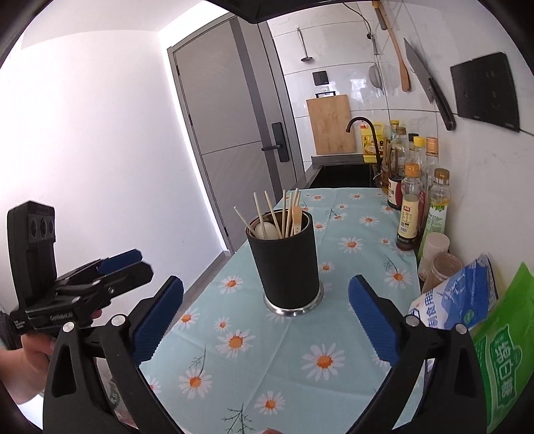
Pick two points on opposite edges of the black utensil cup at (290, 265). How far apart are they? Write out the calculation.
Physical size ≈ 9.8 cm
Edge pixels: (259, 274), (316, 259)
Apparent size = √((316 − 259)² + (274 − 259)²) = 59 px
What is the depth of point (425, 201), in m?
0.334
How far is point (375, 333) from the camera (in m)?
0.073
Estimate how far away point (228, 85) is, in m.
1.228
